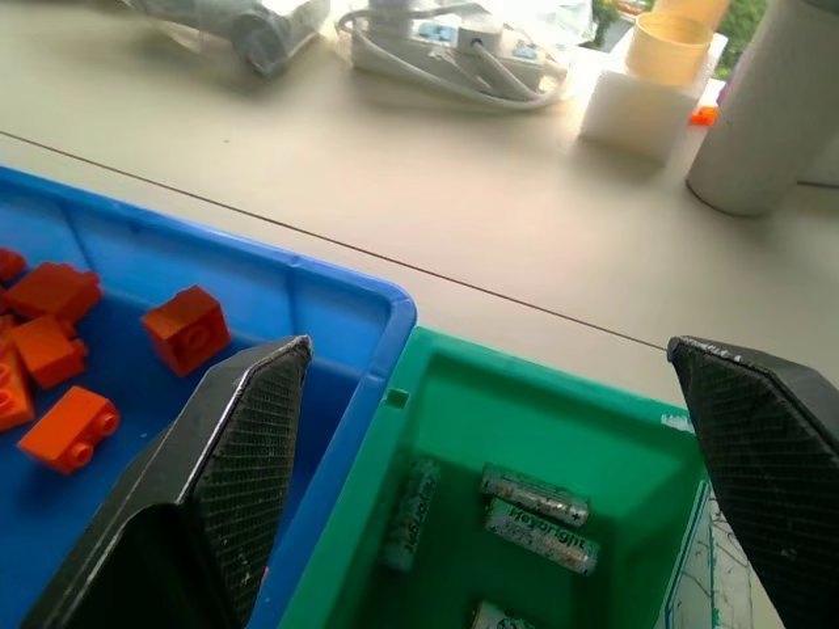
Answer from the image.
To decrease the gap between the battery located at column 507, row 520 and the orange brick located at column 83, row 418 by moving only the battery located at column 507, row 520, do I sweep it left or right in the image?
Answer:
left
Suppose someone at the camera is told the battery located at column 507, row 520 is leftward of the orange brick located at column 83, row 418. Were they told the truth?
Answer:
no
